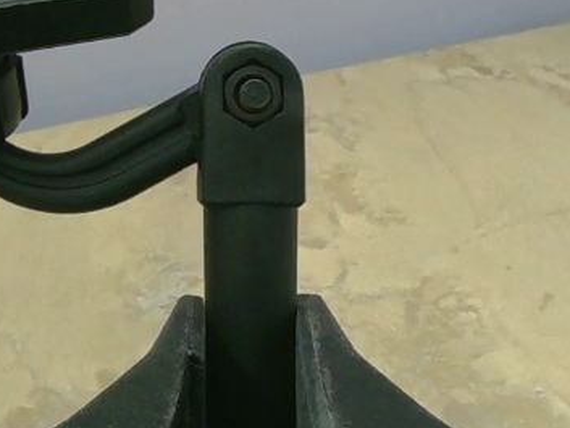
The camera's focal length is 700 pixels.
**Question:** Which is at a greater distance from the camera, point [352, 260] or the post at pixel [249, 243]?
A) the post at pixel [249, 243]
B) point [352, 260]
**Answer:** B

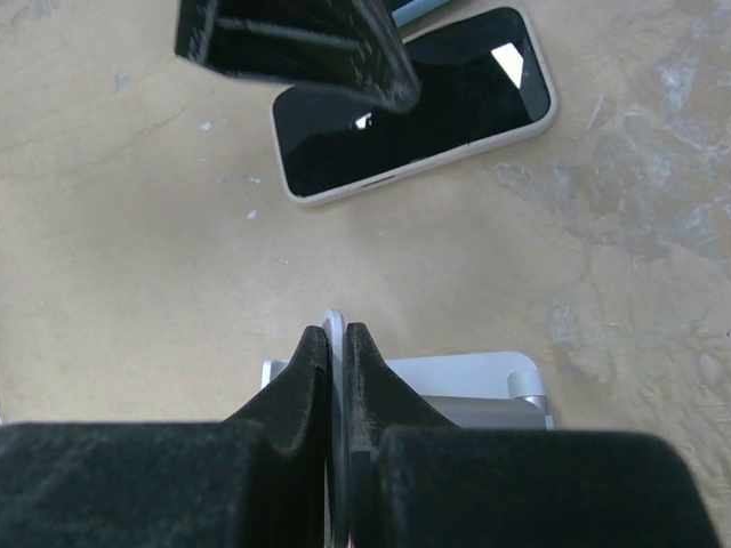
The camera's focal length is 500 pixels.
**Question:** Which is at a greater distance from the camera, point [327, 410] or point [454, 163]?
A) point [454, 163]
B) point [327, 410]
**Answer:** A

